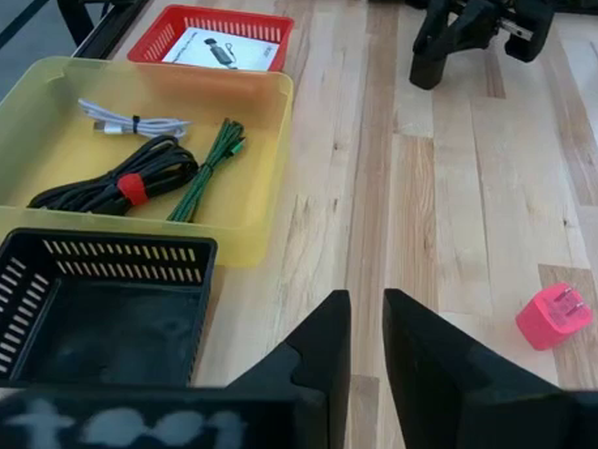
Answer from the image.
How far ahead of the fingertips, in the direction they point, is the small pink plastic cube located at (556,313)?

0.165 m more.

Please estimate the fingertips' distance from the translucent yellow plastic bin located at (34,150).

I'd put it at 0.426 m.

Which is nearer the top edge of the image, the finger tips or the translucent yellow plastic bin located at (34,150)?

The translucent yellow plastic bin located at (34,150) is nearer the top of the image than the finger tips.

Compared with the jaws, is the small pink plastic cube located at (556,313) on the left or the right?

That's right.

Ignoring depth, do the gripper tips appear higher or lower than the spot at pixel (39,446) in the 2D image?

The gripper tips are higher in the 2D image.

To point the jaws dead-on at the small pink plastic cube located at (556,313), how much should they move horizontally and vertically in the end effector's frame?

The gripper should go 0.149 m to the right and 0.099 m down.

